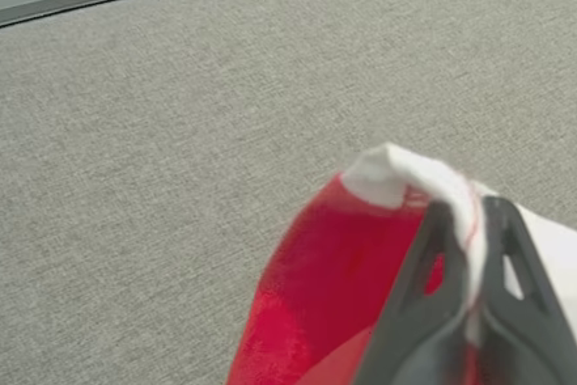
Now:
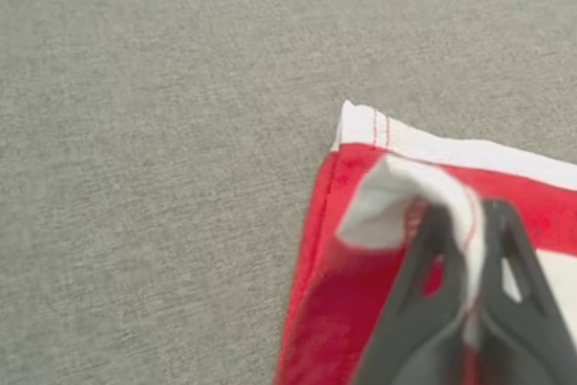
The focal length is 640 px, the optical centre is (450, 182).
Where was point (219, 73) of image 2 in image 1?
[165, 146]
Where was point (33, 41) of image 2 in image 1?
out of view
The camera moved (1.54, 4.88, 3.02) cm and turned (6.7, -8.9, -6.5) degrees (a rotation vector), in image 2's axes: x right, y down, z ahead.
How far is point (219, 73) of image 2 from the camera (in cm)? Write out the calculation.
In image 1: (165, 146)
Lens distortion: small
With the camera's turn undone = (165, 146) rotated by (-6.7, 8.9, 6.5) degrees = (279, 196)
Disparity in y = 196 − 73 = 123 px
Pixels from centre = 196 − 182 = 14 px
Depth = (focal length × move down − pixels from centre × move ahead) / disparity = (640 × 4.88 − 14 × 3.02) / 123 = (3123.2 − 42.28) / 123 = 3080.92 / 123 = 25.0 cm
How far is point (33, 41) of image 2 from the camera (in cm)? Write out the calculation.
In image 1: out of view, so can't triangulate
Depth ≈ 24.1 cm
